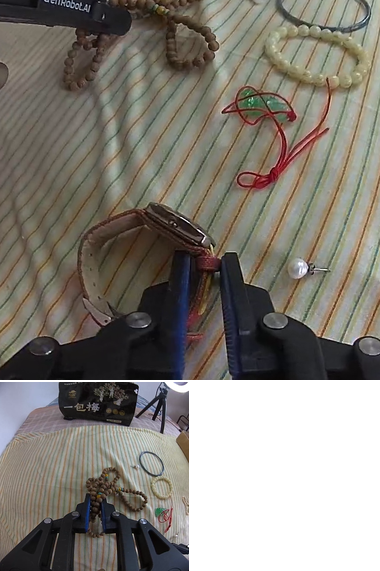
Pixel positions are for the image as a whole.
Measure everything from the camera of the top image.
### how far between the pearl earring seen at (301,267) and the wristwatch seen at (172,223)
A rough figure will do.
Looks like 6 cm.

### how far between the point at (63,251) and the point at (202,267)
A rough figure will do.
Looks like 8 cm.

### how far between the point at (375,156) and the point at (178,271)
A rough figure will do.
Looks like 11 cm.

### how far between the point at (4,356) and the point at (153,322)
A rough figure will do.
Looks like 12 cm.

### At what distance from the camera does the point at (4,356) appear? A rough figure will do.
I'd say 13 cm.

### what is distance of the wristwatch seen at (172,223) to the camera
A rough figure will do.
The wristwatch seen at (172,223) sits about 13 cm away.

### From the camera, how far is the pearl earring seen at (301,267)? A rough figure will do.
About 12 cm from the camera.

